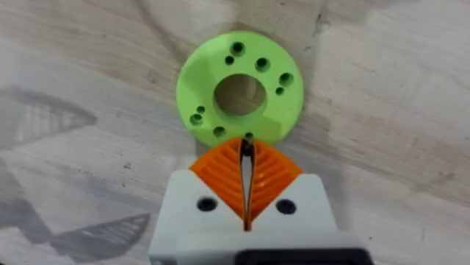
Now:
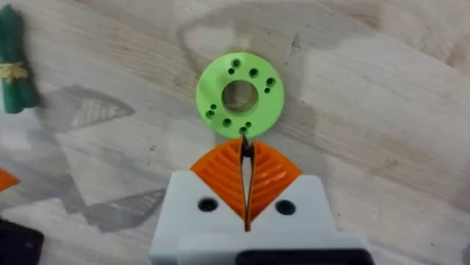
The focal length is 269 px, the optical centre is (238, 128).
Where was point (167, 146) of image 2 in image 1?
[146, 162]
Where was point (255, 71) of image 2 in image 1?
[264, 61]
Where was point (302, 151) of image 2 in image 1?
[326, 164]
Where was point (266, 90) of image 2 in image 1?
[278, 91]
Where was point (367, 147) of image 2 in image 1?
[414, 158]
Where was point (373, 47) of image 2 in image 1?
[437, 19]
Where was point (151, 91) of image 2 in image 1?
[117, 92]
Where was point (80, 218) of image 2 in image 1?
[47, 248]
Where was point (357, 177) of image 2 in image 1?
[397, 195]
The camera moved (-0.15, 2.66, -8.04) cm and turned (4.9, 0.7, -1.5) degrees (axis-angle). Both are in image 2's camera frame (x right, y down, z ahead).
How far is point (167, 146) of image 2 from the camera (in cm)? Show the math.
In image 1: (146, 162)
Lens distortion: small
With the camera's turn undone = (146, 162) rotated by (-4.9, -0.7, 1.5) degrees = (140, 183)
Disparity in y = 183 − 146 = 37 px
Pixels from centre = 183 − 128 = 55 px
Depth = (focal length × move down − pixels from centre × move ahead) / disparity = (269 × 2.66 − 55 × (-8.04)) / 37 = (715.54 − (-442.2)) / 37 = 1157.74 / 37 = 31.3 cm
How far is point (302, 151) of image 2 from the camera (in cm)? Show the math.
In image 1: (326, 164)
Lens distortion: small
With the camera's turn undone = (326, 164) rotated by (-4.9, -0.7, 1.5) degrees = (322, 190)
Disparity in y = 190 − 151 = 39 px
Pixels from centre = 190 − 128 = 62 px
Depth = (focal length × move down − pixels from centre × move ahead) / disparity = (269 × 2.66 − 62 × (-8.04)) / 39 = (715.54 − (-498.48)) / 39 = 1214.02 / 39 = 31.1 cm
